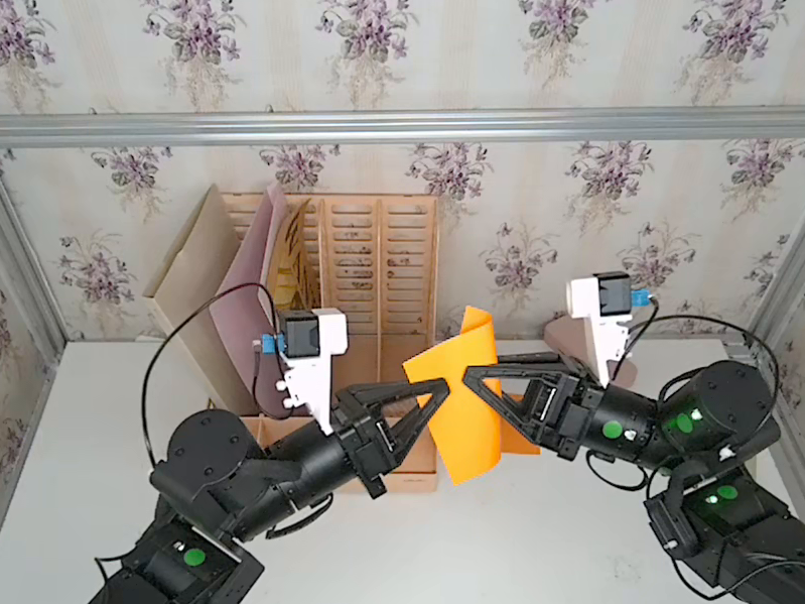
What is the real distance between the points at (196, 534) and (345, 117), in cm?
65.1
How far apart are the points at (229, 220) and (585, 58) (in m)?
0.523
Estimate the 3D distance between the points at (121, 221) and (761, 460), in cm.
100.0
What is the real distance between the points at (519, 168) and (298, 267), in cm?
34.7
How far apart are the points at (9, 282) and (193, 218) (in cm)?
37.0
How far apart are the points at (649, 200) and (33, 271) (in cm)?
93.9
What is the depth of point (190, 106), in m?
0.973
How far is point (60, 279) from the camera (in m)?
1.179
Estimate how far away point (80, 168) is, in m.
1.037
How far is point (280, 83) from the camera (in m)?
0.958
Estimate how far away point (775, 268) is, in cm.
117.9
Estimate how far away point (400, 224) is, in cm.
108.3
